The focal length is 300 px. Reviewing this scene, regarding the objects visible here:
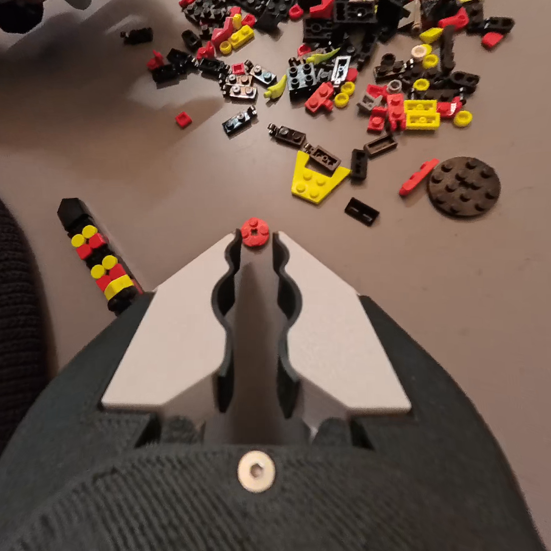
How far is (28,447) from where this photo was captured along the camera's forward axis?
0.056 m

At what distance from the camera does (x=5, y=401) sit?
0.478ft

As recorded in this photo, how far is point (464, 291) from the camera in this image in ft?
0.492

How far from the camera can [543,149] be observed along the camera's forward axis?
0.517ft

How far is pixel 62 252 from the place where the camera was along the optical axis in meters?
0.179

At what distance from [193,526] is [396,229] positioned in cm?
14.8

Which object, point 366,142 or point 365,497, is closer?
point 365,497

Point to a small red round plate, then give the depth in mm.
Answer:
(255, 232), 167 mm

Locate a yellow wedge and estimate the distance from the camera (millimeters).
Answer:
(316, 181), 165 millimeters

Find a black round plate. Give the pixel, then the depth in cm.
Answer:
[463, 189], 15.6 cm

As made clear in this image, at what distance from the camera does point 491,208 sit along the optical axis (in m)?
0.155

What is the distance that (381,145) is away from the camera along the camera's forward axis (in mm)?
167

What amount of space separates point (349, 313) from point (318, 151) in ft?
0.370

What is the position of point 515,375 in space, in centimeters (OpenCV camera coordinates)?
(10.4, 4.2, 14.1)

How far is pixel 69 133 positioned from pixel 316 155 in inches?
6.64

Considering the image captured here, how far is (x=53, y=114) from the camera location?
7.87 inches

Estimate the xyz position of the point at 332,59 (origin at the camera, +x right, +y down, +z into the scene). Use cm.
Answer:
(3.4, -13.1, 17.9)

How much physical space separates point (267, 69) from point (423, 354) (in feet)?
0.624
